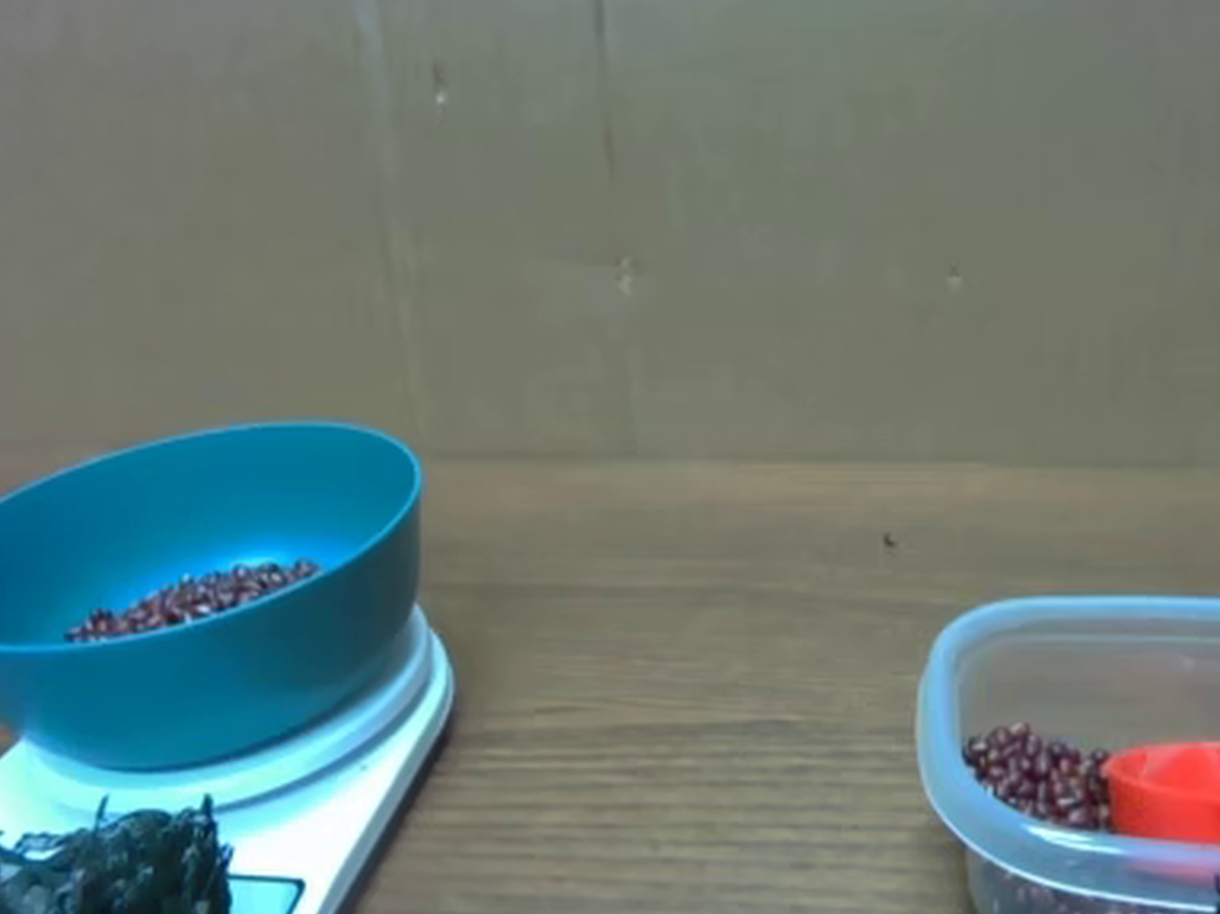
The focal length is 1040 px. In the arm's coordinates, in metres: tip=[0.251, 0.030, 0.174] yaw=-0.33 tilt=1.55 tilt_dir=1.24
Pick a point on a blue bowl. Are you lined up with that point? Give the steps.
Blue bowl: pixel (246, 495)
Spot straight below the gripper: below the picture
Offset right in the picture ≈ -0.213 m
Offset up in the picture ≈ 0.321 m
Picture right, in the arm's axes = (cos(yaw), sin(yaw)) = (cos(-0.33), sin(-0.33)) = (0.946, -0.324)
Picture up, in the arm's axes = (-sin(yaw), cos(yaw)) = (0.324, 0.946)
Move = offset right * picture right + offset up * picture up = -0.213 * (0.946, -0.324) + 0.321 * (0.324, 0.946) = (-0.097, 0.373) m
Target = tip + move = (0.251, 0.030) + (-0.097, 0.373) = (0.154, 0.403) m
Length of the move = sqrt((-0.097)^2 + 0.373^2) = 0.385 m
Lined up (within 0.02 m)? 0.385 >= 0.02, so no
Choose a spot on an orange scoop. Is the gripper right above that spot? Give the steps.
Orange scoop: pixel (1173, 800)
Spot straight below the gripper: below the picture
Offset right in the picture ≈ 0.111 m
Offset up in the picture ≈ 0.142 m
Picture right, in the arm's axes = (cos(yaw), sin(yaw)) = (cos(-0.33), sin(-0.33)) = (0.946, -0.324)
Picture up, in the arm's axes = (-sin(yaw), cos(yaw)) = (0.324, 0.946)
Move = offset right * picture right + offset up * picture up = 0.111 * (0.946, -0.324) + 0.142 * (0.324, 0.946) = (0.151, 0.098) m
Target = tip + move = (0.251, 0.030) + (0.151, 0.098) = (0.402, 0.128) m
Length of the move = sqrt(0.151^2 + 0.098^2) = 0.180 m
Lined up (within 0.02 m)? 0.180 >= 0.02, so no
